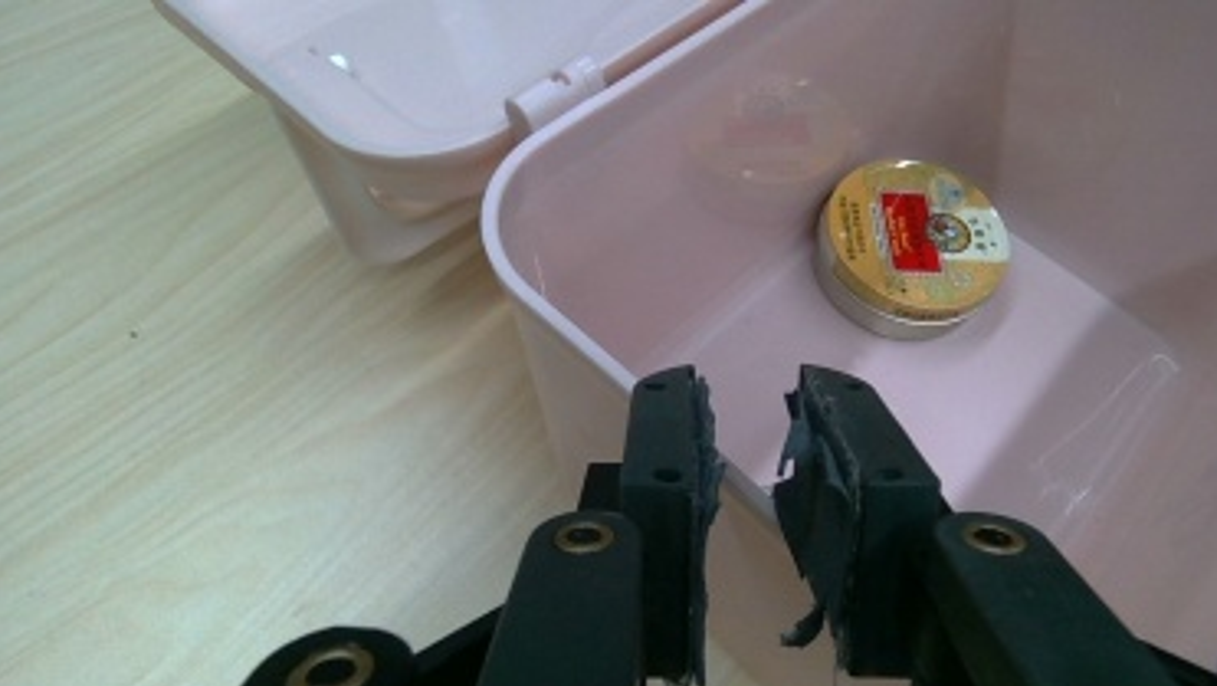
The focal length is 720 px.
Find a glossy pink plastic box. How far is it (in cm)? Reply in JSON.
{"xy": [1146, 408], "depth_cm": 26.6}
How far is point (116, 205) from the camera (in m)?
0.276
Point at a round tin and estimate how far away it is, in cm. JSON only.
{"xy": [913, 254], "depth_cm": 26.0}
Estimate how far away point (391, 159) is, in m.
0.143
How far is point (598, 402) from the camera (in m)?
0.117
